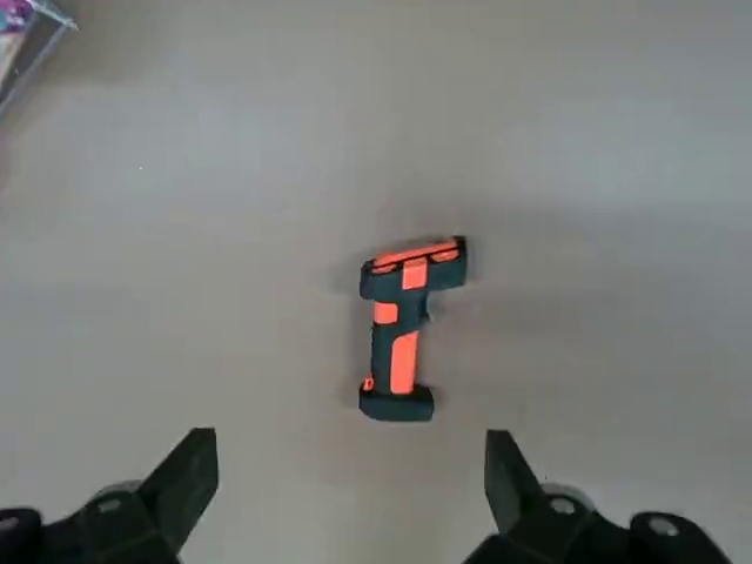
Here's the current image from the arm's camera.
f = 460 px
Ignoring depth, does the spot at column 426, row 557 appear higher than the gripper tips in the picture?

No

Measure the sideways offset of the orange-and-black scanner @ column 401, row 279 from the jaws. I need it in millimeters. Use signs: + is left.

-25

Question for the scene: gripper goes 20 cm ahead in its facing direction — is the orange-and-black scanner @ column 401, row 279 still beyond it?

Yes

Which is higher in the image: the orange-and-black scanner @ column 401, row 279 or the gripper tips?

The orange-and-black scanner @ column 401, row 279

